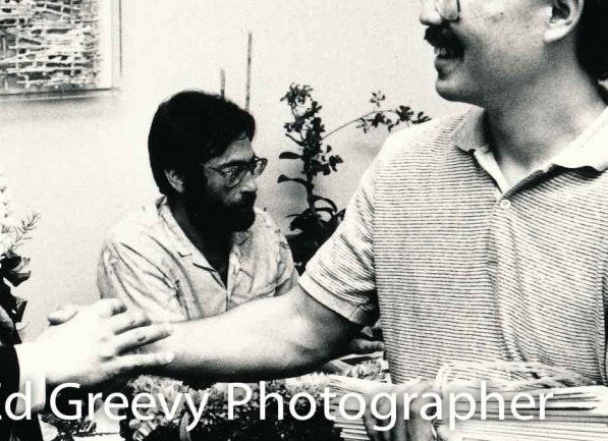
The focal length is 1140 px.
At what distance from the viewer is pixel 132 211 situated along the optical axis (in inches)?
98.4

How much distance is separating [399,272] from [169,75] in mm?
896

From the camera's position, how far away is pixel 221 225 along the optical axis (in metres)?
2.60

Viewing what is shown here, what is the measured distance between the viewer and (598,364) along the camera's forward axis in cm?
160

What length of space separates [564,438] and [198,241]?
121 centimetres

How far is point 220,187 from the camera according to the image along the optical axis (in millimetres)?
2625

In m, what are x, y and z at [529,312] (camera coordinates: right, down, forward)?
(0.32, 0.13, 1.64)

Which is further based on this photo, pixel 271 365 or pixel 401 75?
pixel 401 75

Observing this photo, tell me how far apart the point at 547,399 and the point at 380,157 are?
18.5 inches

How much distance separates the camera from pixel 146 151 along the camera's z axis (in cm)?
246

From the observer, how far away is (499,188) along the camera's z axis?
1.66m

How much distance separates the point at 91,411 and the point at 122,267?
0.59 metres

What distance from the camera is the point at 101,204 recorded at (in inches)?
96.3

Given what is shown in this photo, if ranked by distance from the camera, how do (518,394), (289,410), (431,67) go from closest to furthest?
(518,394)
(289,410)
(431,67)

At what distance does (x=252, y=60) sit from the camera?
246cm

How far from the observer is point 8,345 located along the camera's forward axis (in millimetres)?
1536

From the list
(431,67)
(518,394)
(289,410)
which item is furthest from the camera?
(431,67)

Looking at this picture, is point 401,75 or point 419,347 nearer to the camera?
point 419,347

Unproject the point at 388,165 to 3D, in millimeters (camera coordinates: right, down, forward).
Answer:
(130, -85, 1787)

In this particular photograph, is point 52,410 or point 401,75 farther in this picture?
point 401,75

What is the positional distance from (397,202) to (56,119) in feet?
2.94

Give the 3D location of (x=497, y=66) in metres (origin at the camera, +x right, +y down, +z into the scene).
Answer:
(0.27, -0.22, 1.64)

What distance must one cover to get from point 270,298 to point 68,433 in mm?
493
